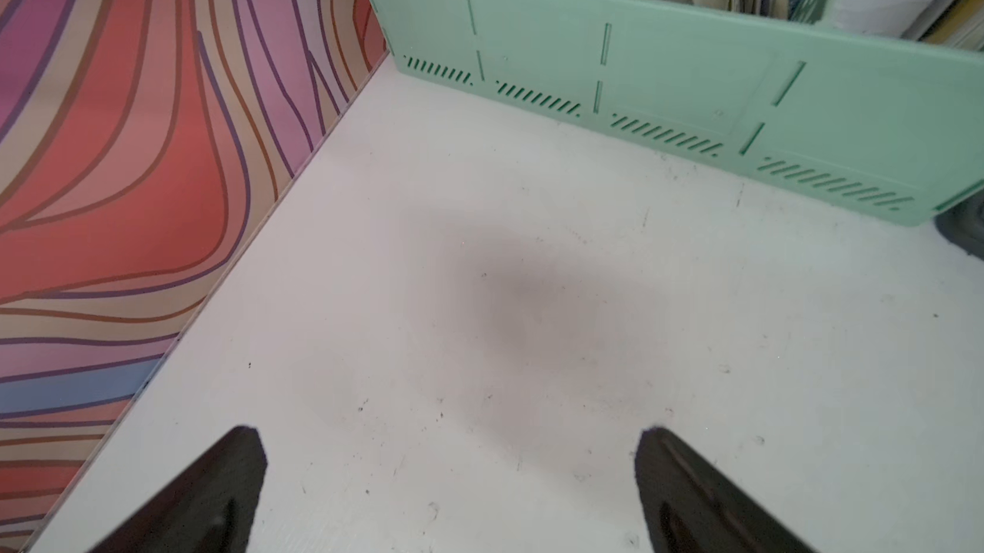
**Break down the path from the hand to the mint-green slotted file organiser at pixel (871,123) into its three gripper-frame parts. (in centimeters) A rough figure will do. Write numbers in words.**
Nineteen centimetres to the right / five centimetres up / twelve centimetres forward.

